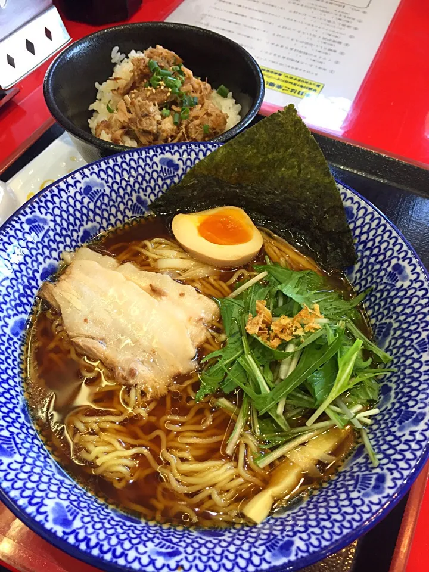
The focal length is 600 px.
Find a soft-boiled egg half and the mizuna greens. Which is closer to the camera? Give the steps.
Soft-boiled egg half: pixel (218, 235), depth ≈ 36.0 cm
Mizuna greens: pixel (294, 364), depth ≈ 29.2 cm
Comparison: 29.2 < 36.0
Closer: mizuna greens
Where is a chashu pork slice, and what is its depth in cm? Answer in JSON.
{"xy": [128, 321], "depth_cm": 32.0}
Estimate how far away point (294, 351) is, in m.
0.29
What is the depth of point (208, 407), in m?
0.31
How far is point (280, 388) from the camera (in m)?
0.29
